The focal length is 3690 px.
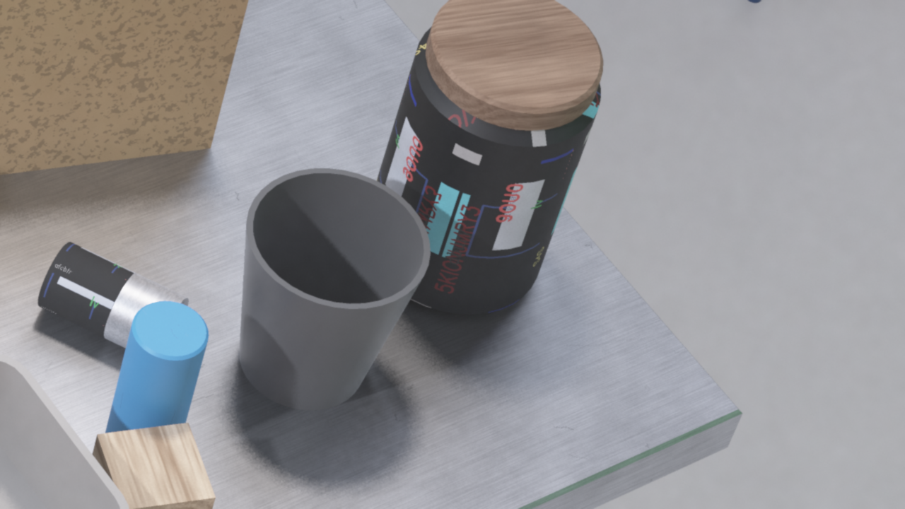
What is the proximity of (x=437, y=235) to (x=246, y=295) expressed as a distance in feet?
0.337

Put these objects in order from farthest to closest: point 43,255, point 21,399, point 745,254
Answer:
1. point 745,254
2. point 43,255
3. point 21,399

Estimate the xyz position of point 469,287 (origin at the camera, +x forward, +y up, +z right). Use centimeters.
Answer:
(173.4, -1.5, 0.8)

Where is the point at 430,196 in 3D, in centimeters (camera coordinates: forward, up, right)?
(169.9, 2.7, -1.0)

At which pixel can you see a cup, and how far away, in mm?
[329, 260], 1709 mm

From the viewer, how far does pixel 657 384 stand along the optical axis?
1.754 meters

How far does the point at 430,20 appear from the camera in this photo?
2998 mm

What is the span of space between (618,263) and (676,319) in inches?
2.64

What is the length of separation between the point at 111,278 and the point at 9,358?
0.300 ft

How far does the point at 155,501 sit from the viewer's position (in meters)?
1.586

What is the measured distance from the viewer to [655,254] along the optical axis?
2.878m

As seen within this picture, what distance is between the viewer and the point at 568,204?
113.93 inches

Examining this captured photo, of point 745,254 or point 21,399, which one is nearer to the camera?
point 21,399

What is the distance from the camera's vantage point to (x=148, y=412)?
5.312ft

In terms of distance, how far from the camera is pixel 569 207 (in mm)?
2892

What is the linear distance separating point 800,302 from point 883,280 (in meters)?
0.080

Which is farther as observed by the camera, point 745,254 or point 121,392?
point 745,254

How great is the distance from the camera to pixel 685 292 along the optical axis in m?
2.859

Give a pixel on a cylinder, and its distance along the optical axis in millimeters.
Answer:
[159,367], 1597 millimeters
